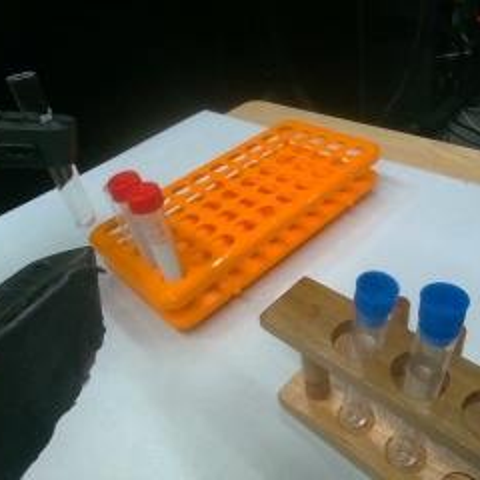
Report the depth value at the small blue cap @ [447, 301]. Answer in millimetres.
150 millimetres

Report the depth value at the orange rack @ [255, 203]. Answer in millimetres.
361 millimetres

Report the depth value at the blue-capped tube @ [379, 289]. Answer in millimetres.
165 millimetres

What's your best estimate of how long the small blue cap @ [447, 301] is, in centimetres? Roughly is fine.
2 centimetres

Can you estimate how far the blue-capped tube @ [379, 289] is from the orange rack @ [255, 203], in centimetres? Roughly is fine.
21 centimetres

